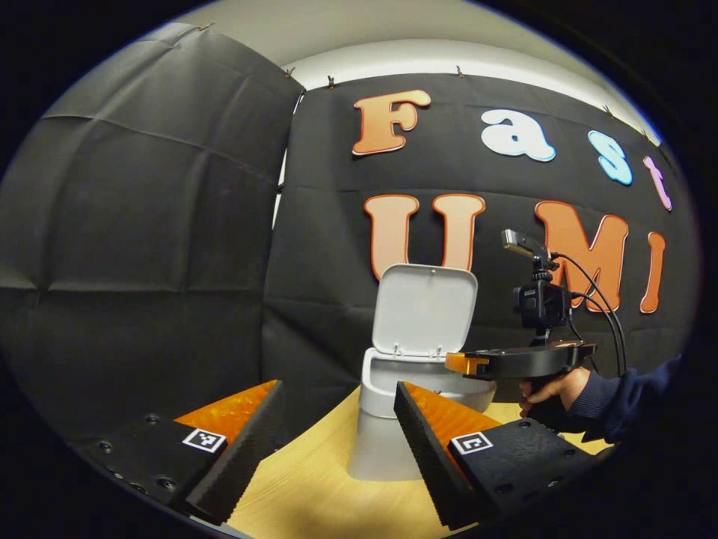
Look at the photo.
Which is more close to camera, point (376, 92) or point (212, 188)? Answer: point (212, 188)
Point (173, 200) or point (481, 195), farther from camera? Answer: point (481, 195)
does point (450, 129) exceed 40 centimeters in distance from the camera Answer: yes
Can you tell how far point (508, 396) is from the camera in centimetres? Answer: 61.1 centimeters
